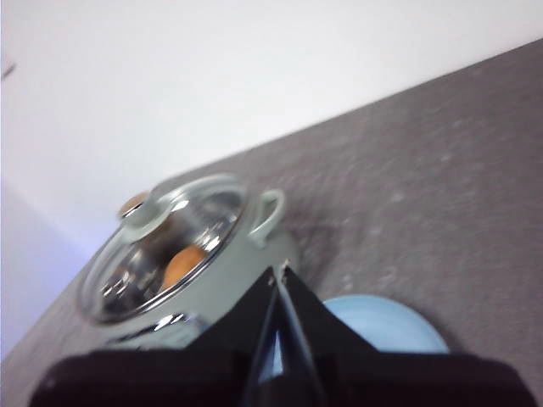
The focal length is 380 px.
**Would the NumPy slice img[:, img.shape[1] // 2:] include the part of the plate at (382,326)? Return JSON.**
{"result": "yes"}

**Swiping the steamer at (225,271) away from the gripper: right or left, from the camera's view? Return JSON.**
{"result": "left"}

